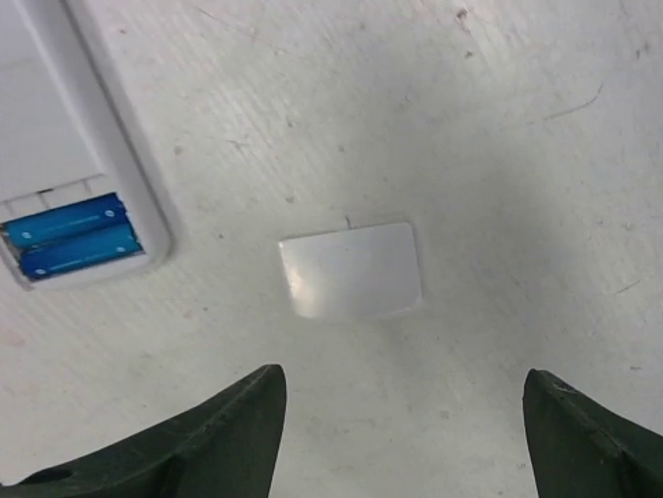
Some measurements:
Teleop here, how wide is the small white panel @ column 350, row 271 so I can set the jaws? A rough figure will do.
It's about 3cm across.
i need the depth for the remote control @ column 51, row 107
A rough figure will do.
That's 16cm.
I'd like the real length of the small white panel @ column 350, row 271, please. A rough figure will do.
close to 5cm
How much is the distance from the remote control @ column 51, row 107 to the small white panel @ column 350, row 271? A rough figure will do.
The distance is about 10cm.
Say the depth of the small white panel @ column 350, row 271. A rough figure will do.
The small white panel @ column 350, row 271 sits about 20cm away.
